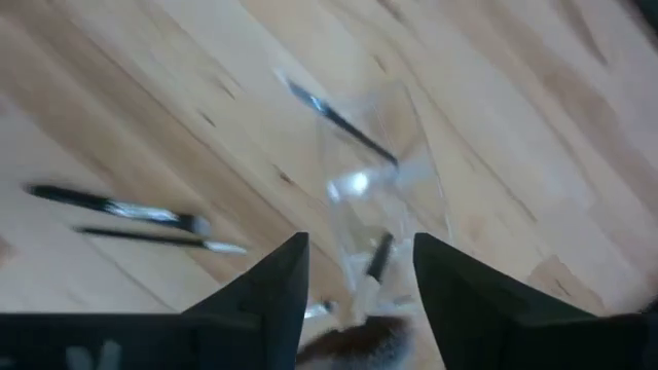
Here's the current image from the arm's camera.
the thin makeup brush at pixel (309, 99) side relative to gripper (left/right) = left
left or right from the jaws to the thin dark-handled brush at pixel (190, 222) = left
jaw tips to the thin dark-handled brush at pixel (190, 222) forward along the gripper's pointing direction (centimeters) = 14.8
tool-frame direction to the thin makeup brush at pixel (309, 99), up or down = up
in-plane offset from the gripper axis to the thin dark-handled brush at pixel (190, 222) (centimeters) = left by 12.4, down by 6.8
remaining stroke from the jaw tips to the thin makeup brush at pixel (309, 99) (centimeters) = 17.7
